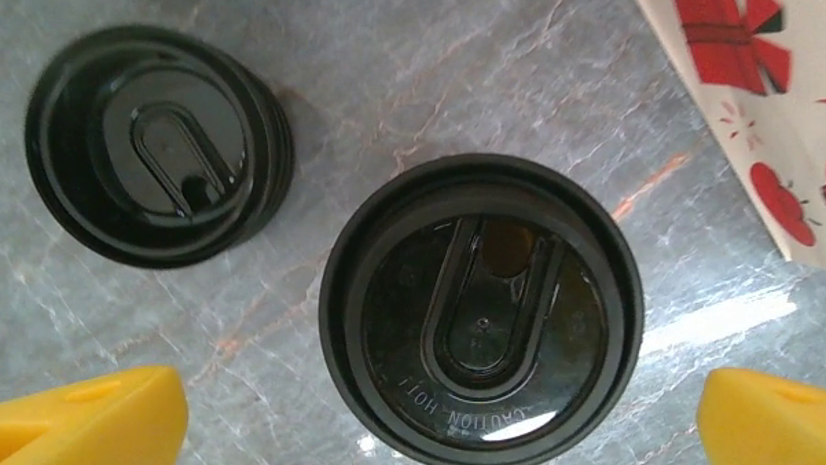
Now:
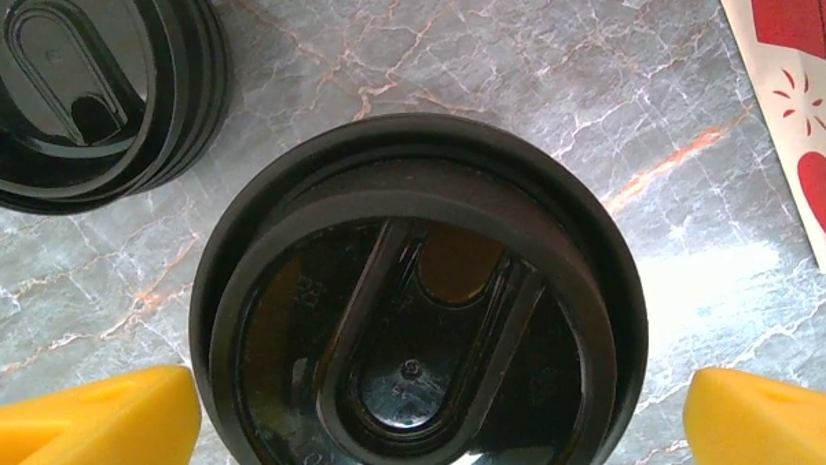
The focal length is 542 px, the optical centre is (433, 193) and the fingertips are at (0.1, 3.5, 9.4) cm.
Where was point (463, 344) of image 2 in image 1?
[516, 303]
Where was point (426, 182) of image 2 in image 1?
[482, 191]
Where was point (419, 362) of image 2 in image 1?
[487, 320]
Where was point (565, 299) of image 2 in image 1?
[583, 260]
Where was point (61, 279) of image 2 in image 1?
[153, 337]
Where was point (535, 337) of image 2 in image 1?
[566, 291]
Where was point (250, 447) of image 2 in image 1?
[377, 392]
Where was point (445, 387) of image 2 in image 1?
[508, 335]
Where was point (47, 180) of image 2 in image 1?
[162, 243]
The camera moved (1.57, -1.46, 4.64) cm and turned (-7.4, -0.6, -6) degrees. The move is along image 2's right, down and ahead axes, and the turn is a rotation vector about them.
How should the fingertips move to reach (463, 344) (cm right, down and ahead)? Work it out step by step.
Match in image 1: (516, 303)
Lens distortion: small
With the camera's turn undone = (516, 303) rotated by (7.4, 0.6, 6) degrees = (512, 240)
Disparity in y = 240 - 344 = -104 px
Pixels from centre = 240 - 193 = 47 px
Depth = (focal length * move down - pixels from centre * move ahead) / disparity = (542 * (-1.46) - 47 * 4.64) / (-104) = (-791.32 - 218.08) / (-104) = -1009.4 / (-104) = 9.7 cm
Right of the camera = (x - centre x) * depth / focal length = (463 - 433) * 9.7 / 542 = 0.5 cm
Down from the camera = (y - centre y) * depth / focal length = (344 - 193) * 9.7 / 542 = 2.7 cm
Offset = (right, down, depth) - fingertips = (0.5, 2.7, 9.7) - (0.1, 3.5, 9.4) = (0.4, -0.8, 0.3) cm
Would the fingertips close on that exact spot? maybe
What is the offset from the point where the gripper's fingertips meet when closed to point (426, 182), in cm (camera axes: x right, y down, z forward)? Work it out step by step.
Match in image 1: (482, 191)
Lens distortion: small
With the camera's turn undone = (482, 191) rotated by (7.4, 0.6, 6) degrees = (492, 126)
Disparity in x = 492 - 426 = 66 px
Pixels from centre = 492 - 433 = 59 px
Depth = (focal length * move right - pixels from centre * move ahead) / disparity = (542 * 1.57 - 59 * 4.64) / 66 = (850.94 - 273.76) / 66 = 577.18 / 66 = 8.7 cm
Right of the camera = (x - centre x) * depth / focal length = (426 - 433) * 8.7 / 542 = -0.1 cm
Down from the camera = (y - centre y) * depth / focal length = (182 - 193) * 8.7 / 542 = -0.2 cm
Offset = (right, down, depth) - fingertips = (-0.1, -0.2, 8.7) - (0.1, 3.5, 9.4) = (-0.2, -3.7, -0.7) cm
Would the fingertips close on that exact spot? no
